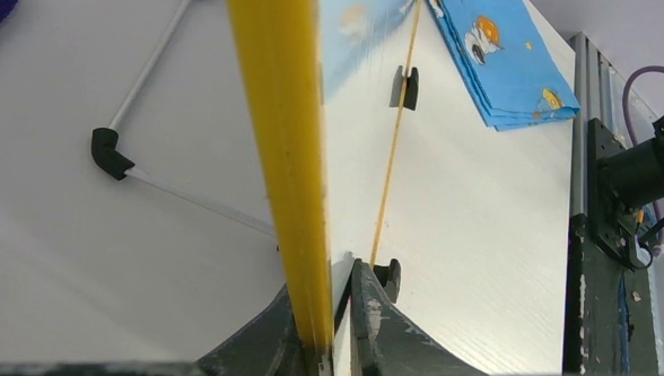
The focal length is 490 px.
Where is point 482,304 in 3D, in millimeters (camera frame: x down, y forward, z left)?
(82, 340, -107)

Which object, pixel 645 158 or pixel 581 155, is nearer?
pixel 645 158

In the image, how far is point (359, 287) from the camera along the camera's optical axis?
0.117 meters

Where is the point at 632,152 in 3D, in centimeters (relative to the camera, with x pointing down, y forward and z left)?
(-3.7, 51.2, -31.8)

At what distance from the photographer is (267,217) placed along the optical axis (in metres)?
0.267

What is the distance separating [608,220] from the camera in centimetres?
49.6

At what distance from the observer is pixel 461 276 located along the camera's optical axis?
1.111ft

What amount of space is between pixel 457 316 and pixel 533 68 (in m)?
0.340

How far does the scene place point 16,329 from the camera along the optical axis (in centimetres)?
18.0

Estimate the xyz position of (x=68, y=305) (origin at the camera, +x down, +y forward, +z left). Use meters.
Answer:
(0.047, 0.193, 0.106)

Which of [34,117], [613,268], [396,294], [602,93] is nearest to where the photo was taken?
[34,117]

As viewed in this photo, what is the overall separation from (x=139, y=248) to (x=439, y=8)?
37.7 cm

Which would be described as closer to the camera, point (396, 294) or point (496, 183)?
point (396, 294)

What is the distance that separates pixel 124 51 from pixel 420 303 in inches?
8.82

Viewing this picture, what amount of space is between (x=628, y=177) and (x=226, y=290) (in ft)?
1.507

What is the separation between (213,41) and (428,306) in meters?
0.212

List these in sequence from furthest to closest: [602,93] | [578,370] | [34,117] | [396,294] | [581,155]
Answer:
[602,93] > [581,155] > [578,370] > [396,294] > [34,117]

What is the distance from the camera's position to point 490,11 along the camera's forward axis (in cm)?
53.2

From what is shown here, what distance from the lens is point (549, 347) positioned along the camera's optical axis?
1.193 ft

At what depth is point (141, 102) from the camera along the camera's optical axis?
0.830ft

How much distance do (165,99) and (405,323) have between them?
210mm

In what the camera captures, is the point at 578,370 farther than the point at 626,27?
No

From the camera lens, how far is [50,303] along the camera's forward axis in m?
0.190
